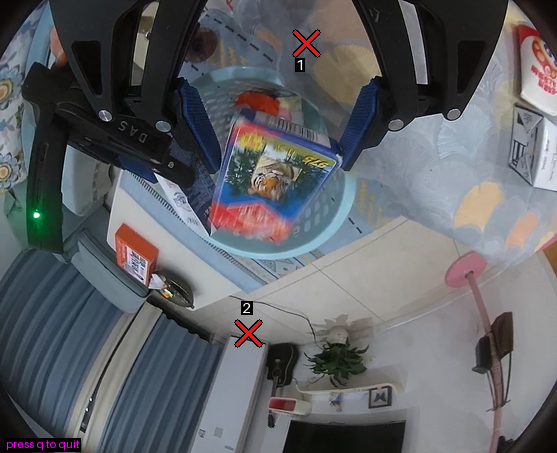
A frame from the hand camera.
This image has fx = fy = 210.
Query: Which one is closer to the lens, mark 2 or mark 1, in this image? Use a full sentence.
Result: Depth-wise, of mark 2 and mark 1, the nearer is mark 1.
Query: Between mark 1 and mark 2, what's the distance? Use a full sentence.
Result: The vector from mark 1 to mark 2 has a length of 246.9 centimeters.
